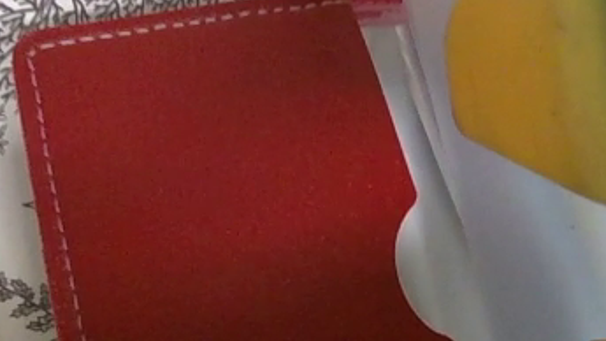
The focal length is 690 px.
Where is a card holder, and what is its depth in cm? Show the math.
Position in the image: (229, 231)
Edge pixels: (57, 321), (393, 267)
Span in pixels = √((393 - 57)² + (321 - 267)²) = 340 px
Actual span ≈ 5.5 cm
Distance from the camera = focal length × actual span / span in pixels = 690 × 5.5 / 340 = 11.2 cm
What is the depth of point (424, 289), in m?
0.12
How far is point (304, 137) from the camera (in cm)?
12.0
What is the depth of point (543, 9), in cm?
6.1
